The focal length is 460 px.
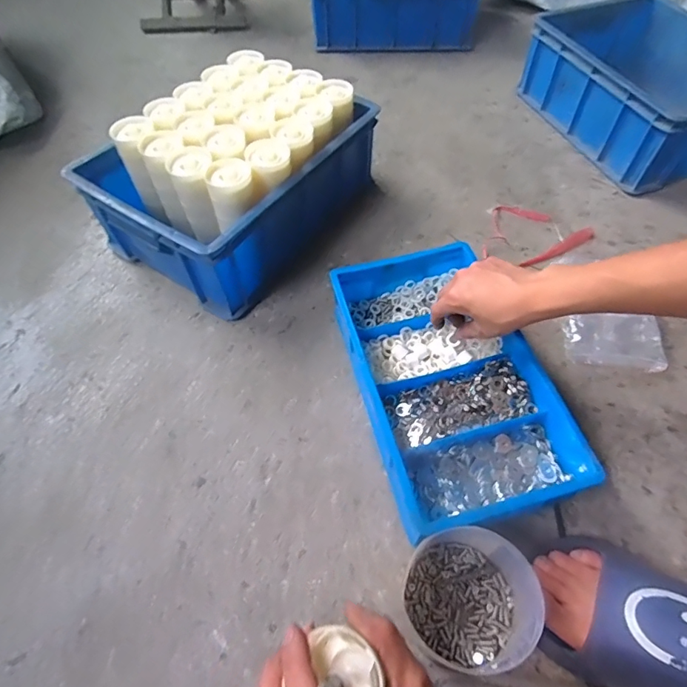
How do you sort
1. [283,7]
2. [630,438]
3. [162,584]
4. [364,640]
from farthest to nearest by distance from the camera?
[283,7]
[630,438]
[162,584]
[364,640]

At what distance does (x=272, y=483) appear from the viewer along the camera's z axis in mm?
544

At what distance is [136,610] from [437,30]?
1301 millimetres

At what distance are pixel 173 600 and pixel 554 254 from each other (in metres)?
0.706

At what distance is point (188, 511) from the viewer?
20.77 inches

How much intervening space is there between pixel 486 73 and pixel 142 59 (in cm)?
85.9

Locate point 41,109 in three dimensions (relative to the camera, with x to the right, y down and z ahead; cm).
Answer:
(-67.1, -51.8, 101.7)

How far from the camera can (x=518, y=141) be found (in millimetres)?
907

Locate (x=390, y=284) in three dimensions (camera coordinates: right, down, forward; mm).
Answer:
(67, -84, 655)

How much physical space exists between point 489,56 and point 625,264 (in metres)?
0.974

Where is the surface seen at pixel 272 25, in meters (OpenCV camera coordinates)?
(-0.197, -0.887, 1.278)

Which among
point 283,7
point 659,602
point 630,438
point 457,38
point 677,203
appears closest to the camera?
point 659,602

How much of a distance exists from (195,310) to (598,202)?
71.4cm

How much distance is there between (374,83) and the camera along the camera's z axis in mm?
1054

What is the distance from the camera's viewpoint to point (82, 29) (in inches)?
49.06

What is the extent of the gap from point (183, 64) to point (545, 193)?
0.954 metres

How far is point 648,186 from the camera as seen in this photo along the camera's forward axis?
0.814 m

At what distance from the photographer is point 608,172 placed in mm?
849

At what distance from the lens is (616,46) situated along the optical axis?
0.920 meters

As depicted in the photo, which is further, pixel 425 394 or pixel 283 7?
pixel 283 7

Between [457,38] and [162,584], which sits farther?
[457,38]

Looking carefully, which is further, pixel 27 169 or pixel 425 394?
pixel 27 169

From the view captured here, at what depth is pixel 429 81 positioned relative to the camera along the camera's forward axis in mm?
1063
